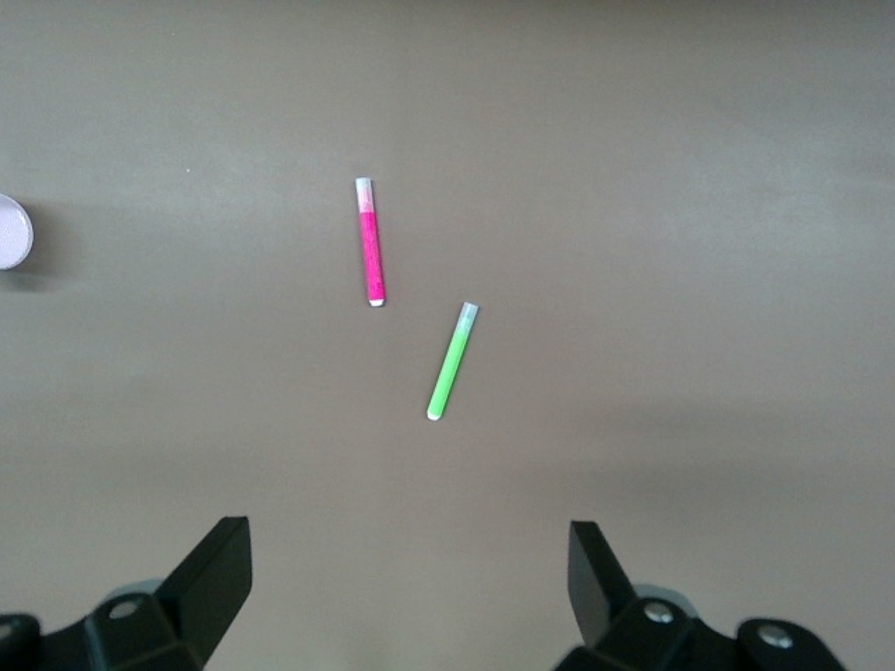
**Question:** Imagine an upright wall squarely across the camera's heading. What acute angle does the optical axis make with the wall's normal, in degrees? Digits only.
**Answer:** 83

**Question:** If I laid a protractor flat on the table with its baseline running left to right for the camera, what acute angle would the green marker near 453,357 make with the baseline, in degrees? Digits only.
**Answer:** 71

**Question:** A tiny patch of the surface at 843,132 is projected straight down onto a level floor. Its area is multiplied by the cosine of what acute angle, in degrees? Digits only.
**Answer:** 0

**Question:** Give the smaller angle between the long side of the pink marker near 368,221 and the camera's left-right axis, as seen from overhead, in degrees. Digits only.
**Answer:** 84

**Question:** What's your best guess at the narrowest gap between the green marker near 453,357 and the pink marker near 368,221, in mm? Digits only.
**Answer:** 80

